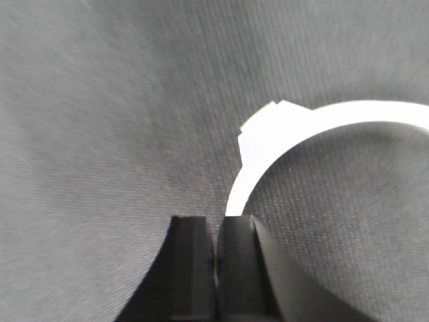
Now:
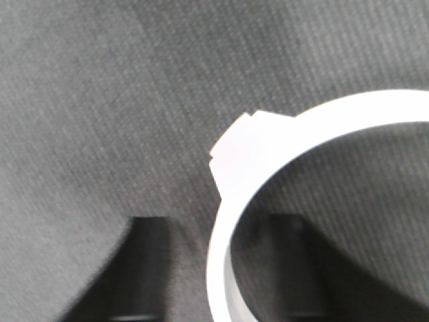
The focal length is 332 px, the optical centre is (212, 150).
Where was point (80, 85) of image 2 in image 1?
[136, 62]
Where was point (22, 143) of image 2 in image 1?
[75, 102]
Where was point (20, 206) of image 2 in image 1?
[59, 157]
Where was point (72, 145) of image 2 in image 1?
[118, 109]
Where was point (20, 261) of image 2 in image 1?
[46, 207]
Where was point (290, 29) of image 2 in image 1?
[307, 43]
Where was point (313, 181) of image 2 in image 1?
[308, 163]
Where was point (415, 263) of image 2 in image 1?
[378, 239]
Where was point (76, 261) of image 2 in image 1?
[98, 212]
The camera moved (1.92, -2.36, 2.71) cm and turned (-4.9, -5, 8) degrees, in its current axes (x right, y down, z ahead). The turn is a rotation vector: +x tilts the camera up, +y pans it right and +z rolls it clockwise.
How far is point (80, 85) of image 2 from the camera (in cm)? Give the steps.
Same point in image 1: (136, 62)
Lens distortion: small
Corrected for the turn = (136, 62) rotated by (4.9, 5, -8) degrees = (151, 42)
Disparity in x = 151 - 80 = 71 px
Pixels from centre = 151 - 212 = -61 px
Depth = (focal length * move right - pixels from centre * move ahead) / disparity = (332 * 1.92 - (-61) * 2.71) / 71 = (637.44 - (-165.31)) / 71 = 802.75 / 71 = 11.3 cm
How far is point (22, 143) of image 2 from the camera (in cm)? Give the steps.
Same point in image 1: (75, 102)
Lens distortion: small
Corrected for the turn = (75, 102) rotated by (4.9, 5, -8) degrees = (99, 92)
Disparity in x = 99 - 22 = 77 px
Pixels from centre = 99 - 212 = -113 px
Depth = (focal length * move right - pixels from centre * move ahead) / disparity = (332 * 1.92 - (-113) * 2.71) / 77 = (637.44 - (-306.23)) / 77 = 943.67 / 77 = 12.3 cm
